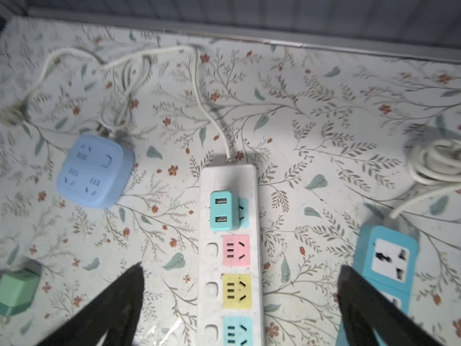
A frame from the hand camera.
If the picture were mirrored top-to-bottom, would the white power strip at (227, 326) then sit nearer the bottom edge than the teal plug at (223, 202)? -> No.
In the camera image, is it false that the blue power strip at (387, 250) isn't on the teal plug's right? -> Yes.
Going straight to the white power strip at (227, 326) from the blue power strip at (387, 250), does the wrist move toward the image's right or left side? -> Left.
